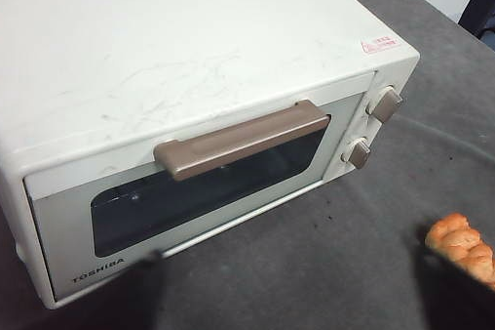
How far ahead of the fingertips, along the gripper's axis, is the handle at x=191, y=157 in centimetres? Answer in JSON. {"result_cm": 15.8}
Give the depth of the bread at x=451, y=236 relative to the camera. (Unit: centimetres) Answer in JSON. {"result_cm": 49.1}
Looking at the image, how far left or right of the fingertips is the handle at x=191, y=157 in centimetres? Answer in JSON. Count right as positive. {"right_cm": -6.4}
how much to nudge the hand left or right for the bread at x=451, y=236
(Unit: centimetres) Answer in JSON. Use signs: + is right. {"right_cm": 17.7}
